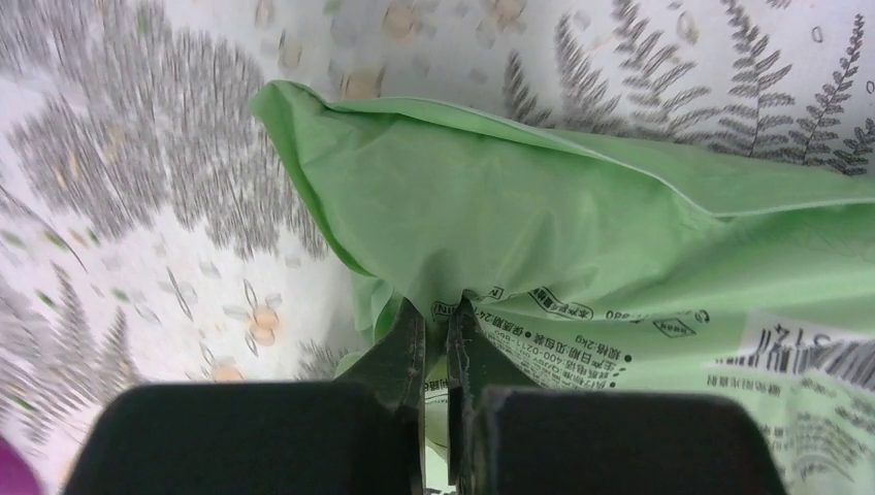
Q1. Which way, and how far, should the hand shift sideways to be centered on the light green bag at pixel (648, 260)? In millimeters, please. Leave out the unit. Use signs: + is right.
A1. 64

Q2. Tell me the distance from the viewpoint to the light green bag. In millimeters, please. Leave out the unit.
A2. 135

